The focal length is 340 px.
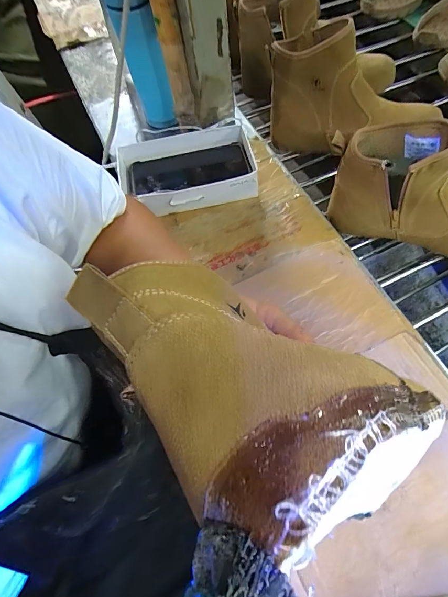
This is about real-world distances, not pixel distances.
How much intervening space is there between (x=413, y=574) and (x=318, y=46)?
618 mm

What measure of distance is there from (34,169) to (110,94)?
48.6 cm

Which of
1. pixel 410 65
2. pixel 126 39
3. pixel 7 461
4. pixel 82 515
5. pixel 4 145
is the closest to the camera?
pixel 4 145

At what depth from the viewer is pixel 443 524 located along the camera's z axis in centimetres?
28.8

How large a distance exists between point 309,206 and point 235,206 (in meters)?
0.108

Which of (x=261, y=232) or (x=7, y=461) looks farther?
(x=261, y=232)

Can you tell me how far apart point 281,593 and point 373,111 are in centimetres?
62.5

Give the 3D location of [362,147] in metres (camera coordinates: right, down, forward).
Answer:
(0.177, -0.192, 0.413)

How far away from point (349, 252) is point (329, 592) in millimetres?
363

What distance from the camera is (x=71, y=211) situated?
278 mm

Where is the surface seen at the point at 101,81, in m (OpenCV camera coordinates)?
(-0.221, -0.404, 0.657)

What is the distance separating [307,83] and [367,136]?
161mm

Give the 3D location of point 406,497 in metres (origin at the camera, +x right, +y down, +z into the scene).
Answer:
(0.175, 0.190, 0.303)

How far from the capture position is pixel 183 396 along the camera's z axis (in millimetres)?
115

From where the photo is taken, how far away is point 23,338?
0.761 feet

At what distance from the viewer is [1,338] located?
22.2 centimetres

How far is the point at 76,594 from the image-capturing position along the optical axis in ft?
1.161

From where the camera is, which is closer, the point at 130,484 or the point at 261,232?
the point at 130,484

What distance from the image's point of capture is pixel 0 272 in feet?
0.692

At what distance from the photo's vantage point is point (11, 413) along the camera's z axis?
242 millimetres

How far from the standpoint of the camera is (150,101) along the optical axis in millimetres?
560

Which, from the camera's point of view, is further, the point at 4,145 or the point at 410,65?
the point at 410,65

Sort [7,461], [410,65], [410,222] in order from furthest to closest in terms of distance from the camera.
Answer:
[410,65], [410,222], [7,461]
